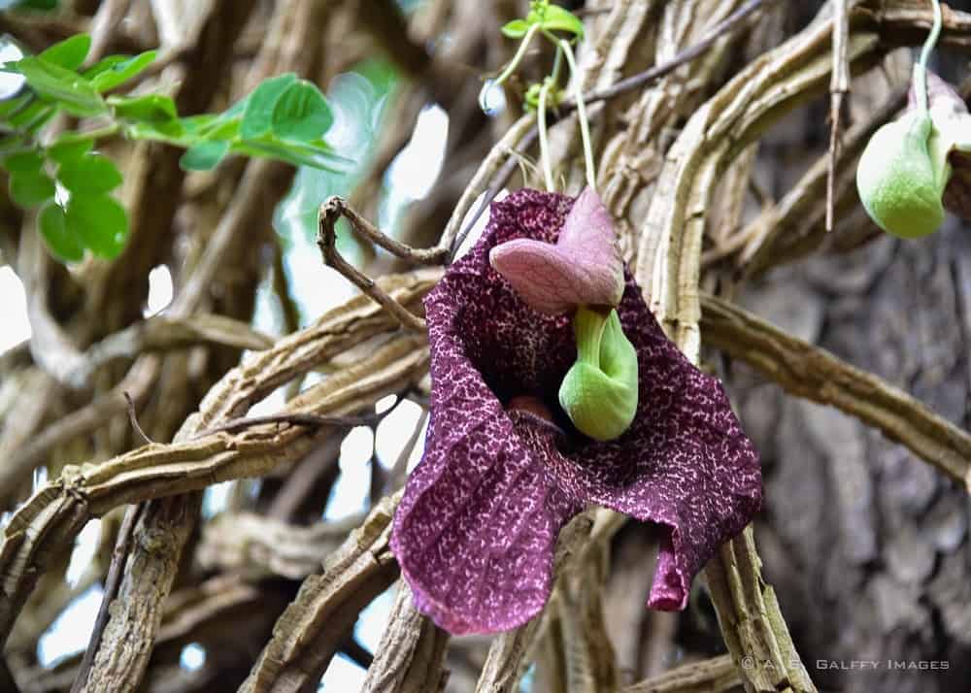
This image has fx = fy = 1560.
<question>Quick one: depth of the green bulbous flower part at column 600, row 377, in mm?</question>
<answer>364 mm.</answer>
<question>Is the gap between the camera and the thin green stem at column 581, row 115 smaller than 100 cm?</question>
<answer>Yes.</answer>
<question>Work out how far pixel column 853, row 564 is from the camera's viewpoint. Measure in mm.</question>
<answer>639 mm.</answer>
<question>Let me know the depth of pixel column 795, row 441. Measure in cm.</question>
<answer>68.3 cm.</answer>
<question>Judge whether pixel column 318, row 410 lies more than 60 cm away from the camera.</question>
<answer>No.</answer>
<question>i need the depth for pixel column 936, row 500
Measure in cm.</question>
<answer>63.1 cm.</answer>
